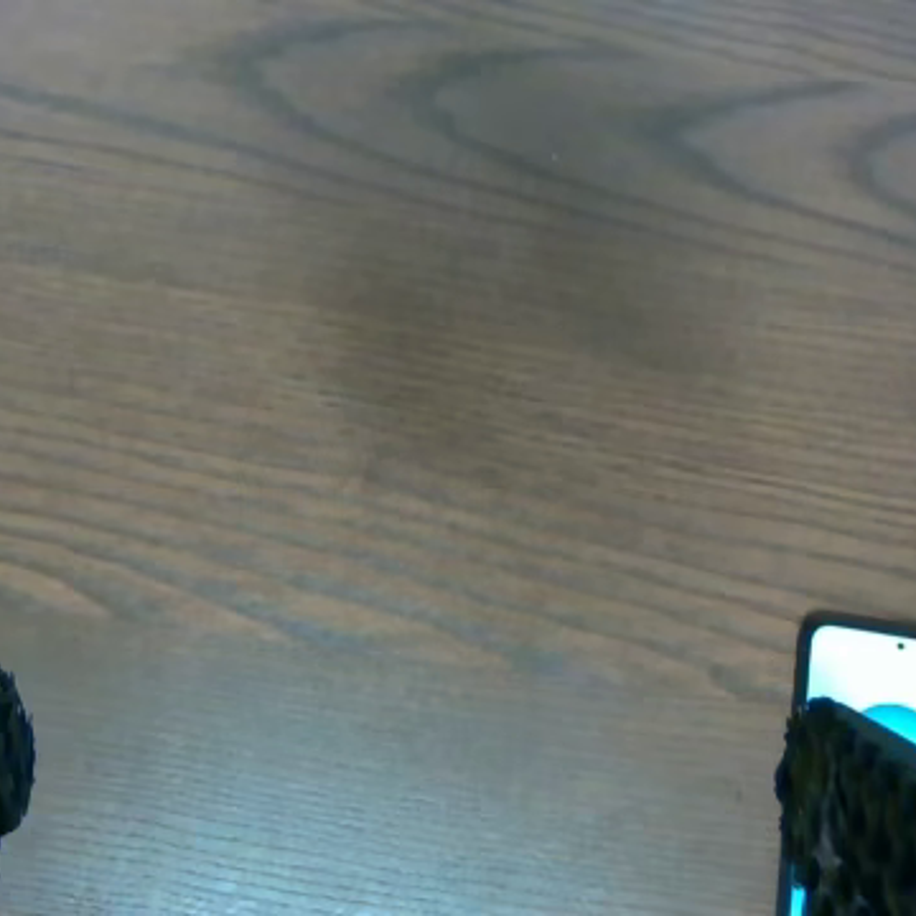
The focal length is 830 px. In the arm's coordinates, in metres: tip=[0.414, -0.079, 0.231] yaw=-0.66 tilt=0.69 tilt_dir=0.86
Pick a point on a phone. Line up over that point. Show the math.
Phone: pixel (896, 688)
Spot straight below the gripper: (372, 683)
Error right in the picture ≈ 0.205 m
Error up in the picture ≈ 0.001 m
Picture right, in the arm's axes = (cos(yaw), sin(yaw)) = (cos(-0.66), sin(-0.66)) = (0.790, -0.613)
Picture up, in the arm's axes = (-sin(yaw), cos(yaw)) = (0.613, 0.790)
Move = error right * picture right + error up * picture up = 0.205 * (0.790, -0.613) + 0.001 * (0.613, 0.790) = (0.163, -0.125) m
Goal = tip + move = (0.414, -0.079) + (0.163, -0.125) = (0.577, -0.204) m
Distance to move = sqrt(0.163^2 + (-0.125)^2) = 0.205 m
Lined up before the move (within 0.02 m)? 0.205 >= 0.02, so no
